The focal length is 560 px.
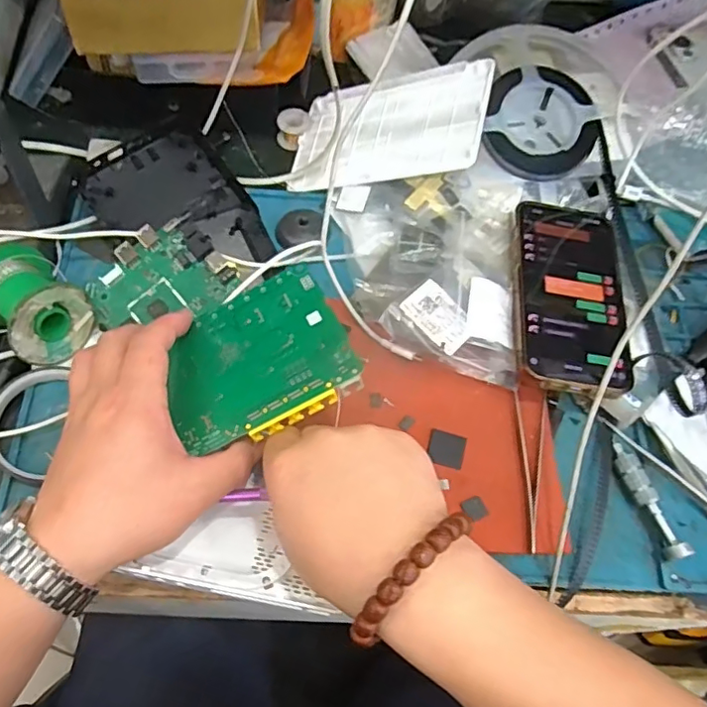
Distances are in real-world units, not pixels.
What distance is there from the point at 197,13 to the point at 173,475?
363mm

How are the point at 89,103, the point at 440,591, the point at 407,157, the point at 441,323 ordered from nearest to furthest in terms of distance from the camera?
the point at 440,591, the point at 441,323, the point at 407,157, the point at 89,103

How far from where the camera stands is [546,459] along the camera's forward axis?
1.330 feet

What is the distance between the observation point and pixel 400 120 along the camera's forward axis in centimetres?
51.5

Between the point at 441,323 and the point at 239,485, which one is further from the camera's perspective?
the point at 441,323

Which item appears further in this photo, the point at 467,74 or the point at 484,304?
the point at 467,74

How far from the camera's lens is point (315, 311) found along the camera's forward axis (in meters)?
0.359

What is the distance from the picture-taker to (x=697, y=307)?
1.656 ft

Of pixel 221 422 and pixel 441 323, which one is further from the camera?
pixel 441 323

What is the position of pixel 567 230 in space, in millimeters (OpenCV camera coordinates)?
(164, -90, 488)

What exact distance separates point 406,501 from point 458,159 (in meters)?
0.291

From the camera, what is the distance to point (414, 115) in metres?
0.510

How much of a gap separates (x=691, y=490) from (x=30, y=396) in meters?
0.478

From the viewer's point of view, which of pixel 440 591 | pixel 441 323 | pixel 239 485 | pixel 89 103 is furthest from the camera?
pixel 89 103

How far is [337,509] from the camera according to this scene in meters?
0.270

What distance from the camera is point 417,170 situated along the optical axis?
1.565 feet

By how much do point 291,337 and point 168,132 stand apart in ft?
0.822

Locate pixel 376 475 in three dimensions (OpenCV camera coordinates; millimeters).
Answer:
(10, 63, 279)

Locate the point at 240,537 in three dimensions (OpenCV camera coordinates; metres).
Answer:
(-0.075, 0.123, 0.351)

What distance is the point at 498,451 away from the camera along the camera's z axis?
40.5 cm

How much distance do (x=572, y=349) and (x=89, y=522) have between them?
0.339 meters

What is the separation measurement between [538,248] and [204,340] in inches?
10.51

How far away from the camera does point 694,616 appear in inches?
15.79
